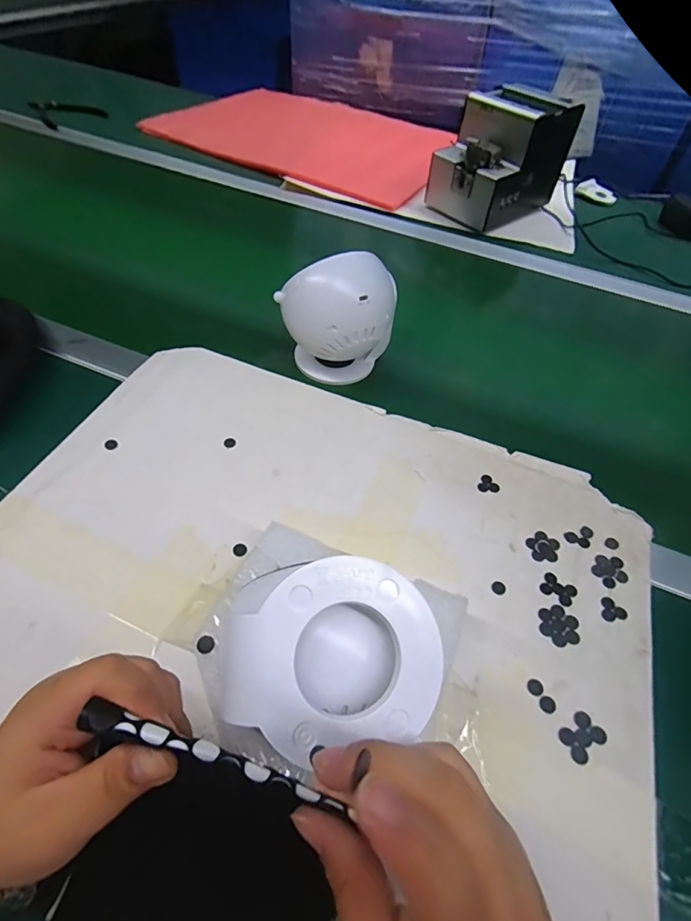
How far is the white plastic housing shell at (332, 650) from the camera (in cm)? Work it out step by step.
Edge pixels: (219, 663), (444, 663)
True size ≈ 10.3 cm
Apparent size = 444 - 219 = 225 px
Focal length ≈ 460 px
Depth = focal length · true size / apparent size = 460 · 10.3 / 225 = 21.1 cm
